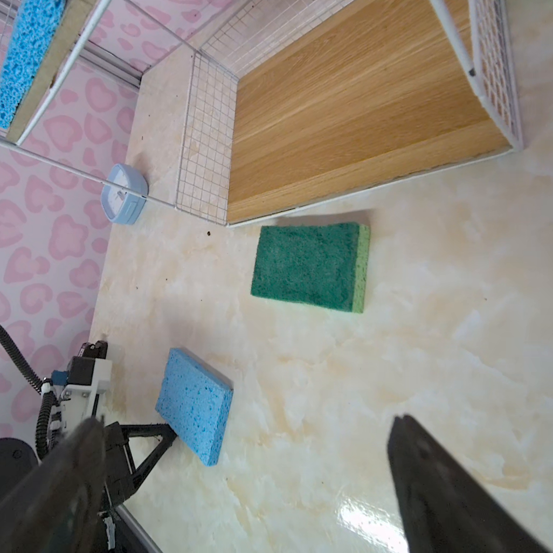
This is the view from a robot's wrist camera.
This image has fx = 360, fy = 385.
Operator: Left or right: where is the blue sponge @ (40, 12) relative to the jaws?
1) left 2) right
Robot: 1
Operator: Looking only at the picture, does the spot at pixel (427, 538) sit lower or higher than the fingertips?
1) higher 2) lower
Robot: 2
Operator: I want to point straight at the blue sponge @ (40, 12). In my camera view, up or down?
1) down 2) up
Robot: 2
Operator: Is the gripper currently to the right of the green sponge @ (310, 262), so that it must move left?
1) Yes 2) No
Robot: 2
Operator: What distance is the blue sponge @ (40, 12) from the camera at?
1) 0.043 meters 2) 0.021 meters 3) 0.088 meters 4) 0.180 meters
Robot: 4
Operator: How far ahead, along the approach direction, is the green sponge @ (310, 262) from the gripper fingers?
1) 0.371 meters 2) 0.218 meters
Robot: 2
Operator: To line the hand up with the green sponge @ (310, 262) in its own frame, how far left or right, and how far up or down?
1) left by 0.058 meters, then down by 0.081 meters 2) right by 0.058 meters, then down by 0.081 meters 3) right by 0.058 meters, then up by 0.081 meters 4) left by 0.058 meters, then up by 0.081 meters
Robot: 2
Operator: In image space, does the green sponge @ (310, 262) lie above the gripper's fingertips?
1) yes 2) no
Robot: 1
